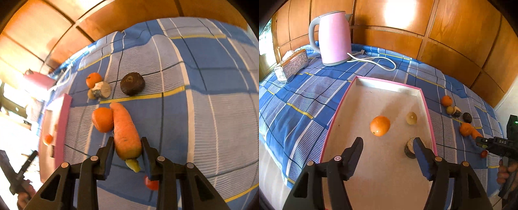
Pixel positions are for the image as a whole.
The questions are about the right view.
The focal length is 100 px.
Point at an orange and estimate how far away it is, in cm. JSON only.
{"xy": [380, 125], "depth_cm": 16.3}
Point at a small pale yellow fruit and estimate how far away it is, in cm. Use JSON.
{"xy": [411, 118], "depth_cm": 20.4}
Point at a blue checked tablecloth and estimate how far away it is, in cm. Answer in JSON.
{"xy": [307, 97], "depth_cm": 21.9}
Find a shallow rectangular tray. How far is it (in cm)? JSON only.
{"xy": [423, 103], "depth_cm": 23.6}
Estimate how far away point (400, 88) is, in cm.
26.3
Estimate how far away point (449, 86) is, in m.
0.372
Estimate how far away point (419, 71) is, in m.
0.392
